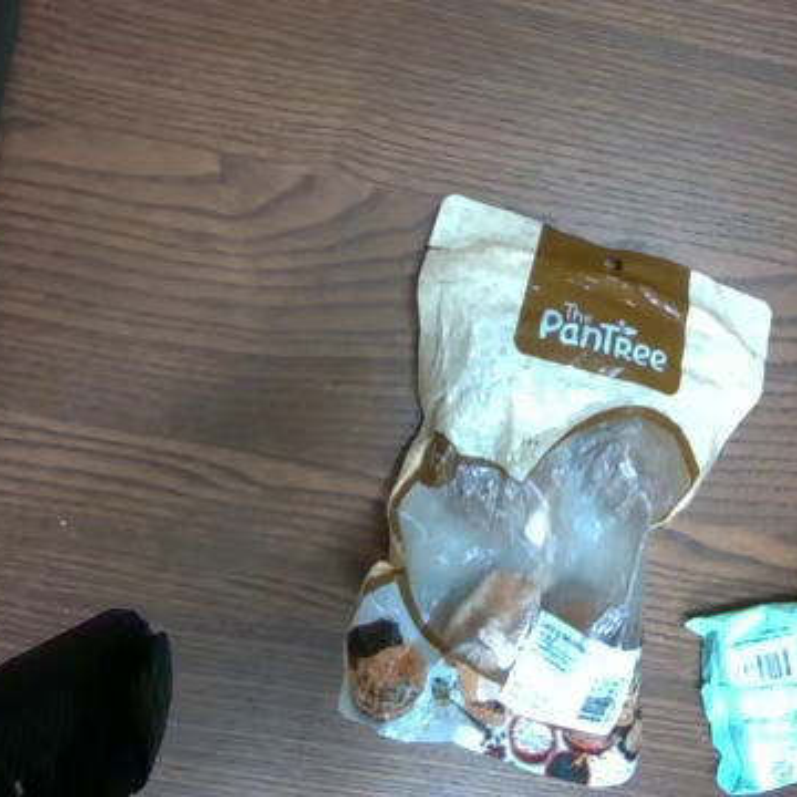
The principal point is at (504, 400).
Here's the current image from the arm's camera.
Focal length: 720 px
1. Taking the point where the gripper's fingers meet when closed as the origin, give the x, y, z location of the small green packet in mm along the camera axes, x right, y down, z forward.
[124, 74, 209]
